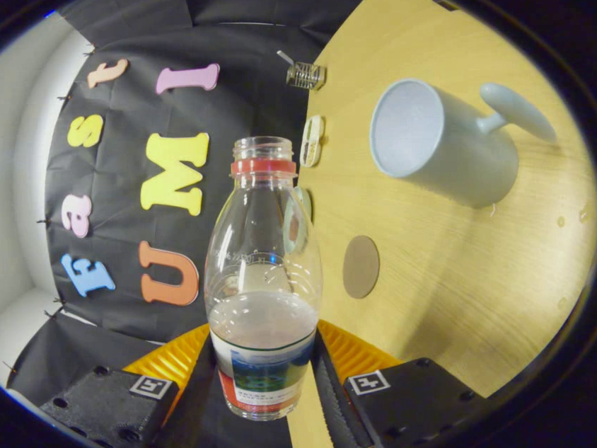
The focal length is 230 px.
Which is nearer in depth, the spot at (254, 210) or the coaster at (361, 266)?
The spot at (254, 210).
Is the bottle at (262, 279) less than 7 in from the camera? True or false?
True.
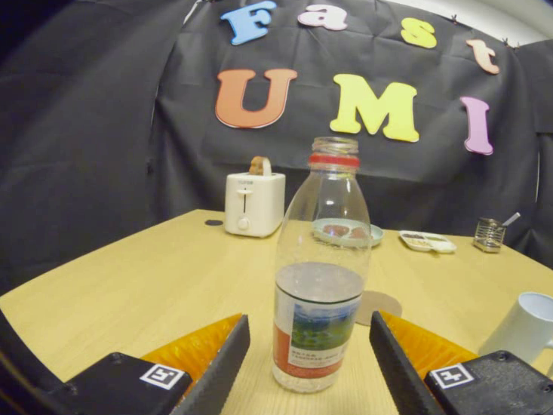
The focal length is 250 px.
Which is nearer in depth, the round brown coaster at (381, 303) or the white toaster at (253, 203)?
The round brown coaster.
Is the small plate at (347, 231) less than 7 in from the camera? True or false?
True.
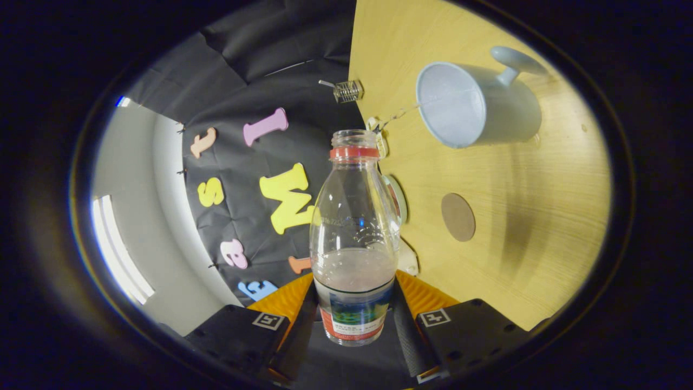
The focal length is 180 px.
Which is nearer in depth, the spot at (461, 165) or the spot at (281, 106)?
The spot at (461, 165).
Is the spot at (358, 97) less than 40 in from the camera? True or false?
True.
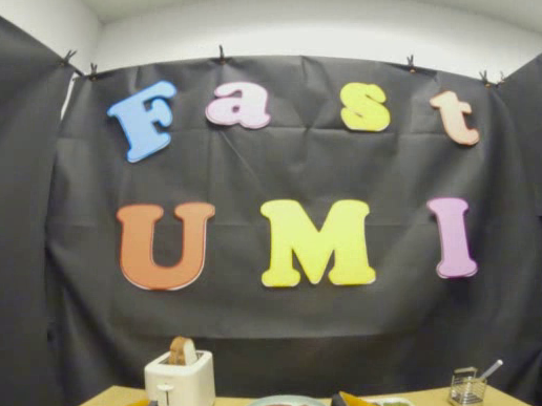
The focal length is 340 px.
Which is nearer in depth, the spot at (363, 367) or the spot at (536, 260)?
The spot at (363, 367).
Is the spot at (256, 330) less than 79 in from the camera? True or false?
True.
